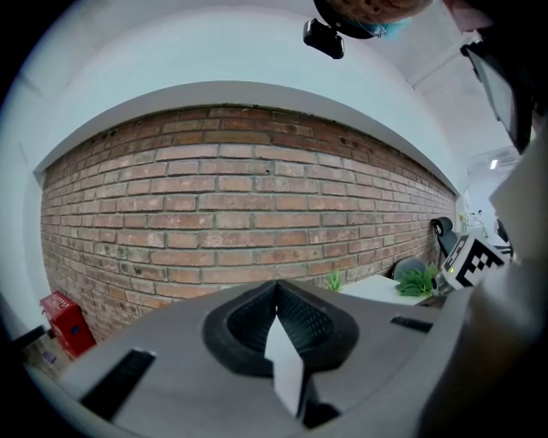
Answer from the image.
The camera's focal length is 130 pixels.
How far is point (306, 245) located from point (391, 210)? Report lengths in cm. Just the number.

52.9

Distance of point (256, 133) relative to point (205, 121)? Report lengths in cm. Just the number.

19.7

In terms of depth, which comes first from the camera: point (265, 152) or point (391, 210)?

point (265, 152)

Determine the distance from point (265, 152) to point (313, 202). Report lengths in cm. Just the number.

23.9

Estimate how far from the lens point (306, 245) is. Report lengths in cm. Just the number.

42.9

